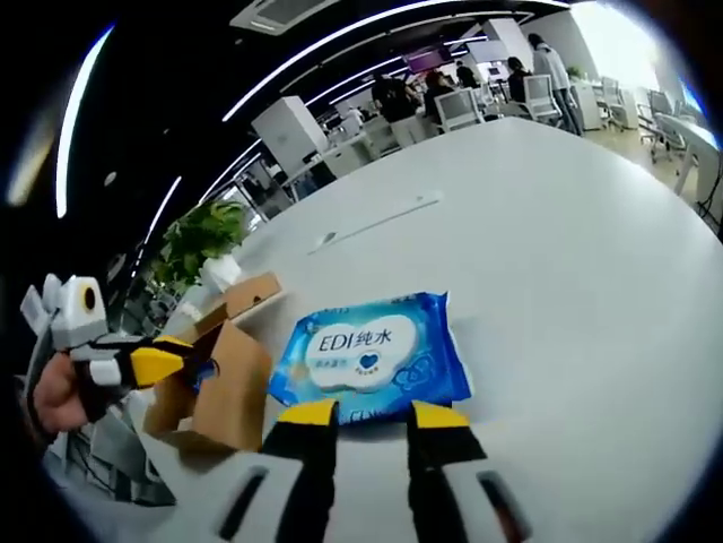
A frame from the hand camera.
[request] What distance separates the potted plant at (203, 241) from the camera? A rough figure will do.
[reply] Depth: 58 cm.
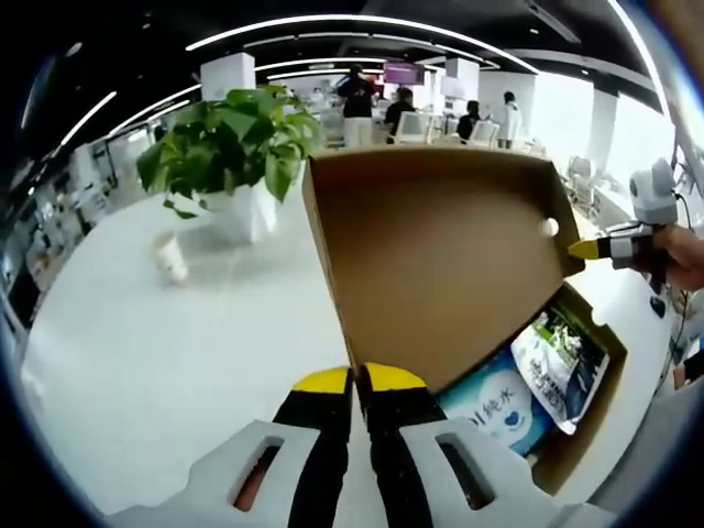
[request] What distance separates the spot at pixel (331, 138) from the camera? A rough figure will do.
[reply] Depth: 268 cm.
